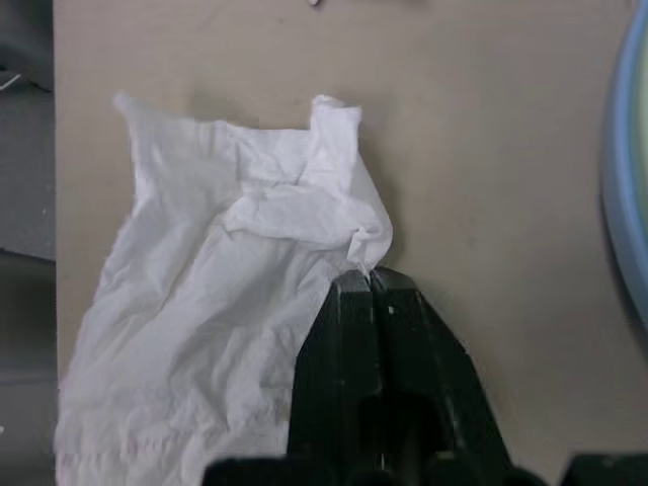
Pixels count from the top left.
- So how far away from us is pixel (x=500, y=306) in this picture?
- It's roughly 9.9cm from the lens.
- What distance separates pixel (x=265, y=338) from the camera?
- 9.4cm from the camera.
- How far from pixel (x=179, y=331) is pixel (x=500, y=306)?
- Around 7.7cm, point to point.
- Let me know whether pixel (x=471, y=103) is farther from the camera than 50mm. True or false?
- true
